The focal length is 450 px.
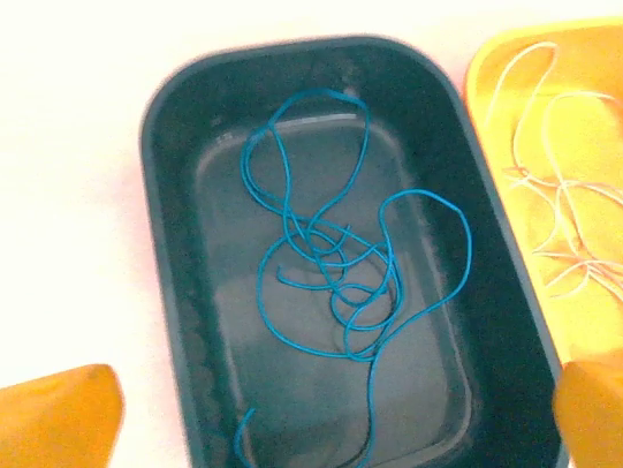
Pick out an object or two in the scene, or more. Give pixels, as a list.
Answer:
- blue cable (335, 277)

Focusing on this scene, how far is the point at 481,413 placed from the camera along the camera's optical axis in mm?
251

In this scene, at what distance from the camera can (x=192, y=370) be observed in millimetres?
196

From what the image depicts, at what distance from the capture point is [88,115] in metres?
0.279

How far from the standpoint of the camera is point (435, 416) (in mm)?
252

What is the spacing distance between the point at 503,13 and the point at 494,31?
2.1 cm

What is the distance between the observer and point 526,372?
0.713 feet

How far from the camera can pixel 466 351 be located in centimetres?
26.0

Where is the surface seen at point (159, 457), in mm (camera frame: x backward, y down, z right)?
(-237, 114, -77)

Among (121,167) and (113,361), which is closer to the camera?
(113,361)

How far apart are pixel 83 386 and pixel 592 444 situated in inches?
3.69

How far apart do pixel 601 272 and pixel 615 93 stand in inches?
5.05

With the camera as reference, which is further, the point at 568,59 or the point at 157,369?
the point at 568,59

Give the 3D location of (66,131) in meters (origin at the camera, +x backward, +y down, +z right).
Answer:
(-0.275, -0.062, -0.148)

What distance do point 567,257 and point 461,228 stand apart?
0.091m

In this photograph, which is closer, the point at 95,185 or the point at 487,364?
the point at 487,364

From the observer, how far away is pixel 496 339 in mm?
237

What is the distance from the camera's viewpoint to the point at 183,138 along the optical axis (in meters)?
0.246
